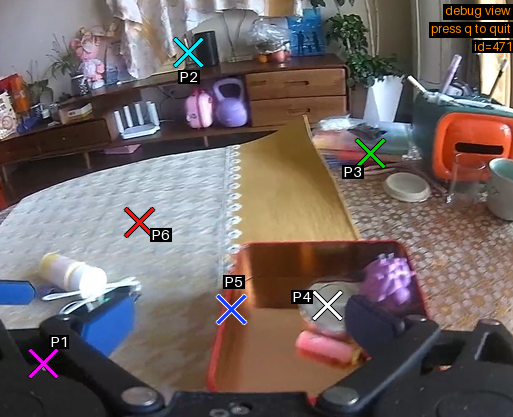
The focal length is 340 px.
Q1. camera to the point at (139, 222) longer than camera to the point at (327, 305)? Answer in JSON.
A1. {"answer": true}

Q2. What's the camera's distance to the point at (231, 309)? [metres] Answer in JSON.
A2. {"answer_m": 0.305}

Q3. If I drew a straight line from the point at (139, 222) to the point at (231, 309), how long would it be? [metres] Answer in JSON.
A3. {"answer_m": 0.304}

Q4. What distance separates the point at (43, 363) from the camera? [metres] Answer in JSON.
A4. {"answer_m": 0.072}

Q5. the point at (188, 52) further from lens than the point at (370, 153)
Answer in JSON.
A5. {"answer": true}

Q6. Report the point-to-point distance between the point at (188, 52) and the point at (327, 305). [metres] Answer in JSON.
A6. {"answer_m": 1.911}

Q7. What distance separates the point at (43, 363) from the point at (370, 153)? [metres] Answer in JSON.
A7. {"answer_m": 0.616}

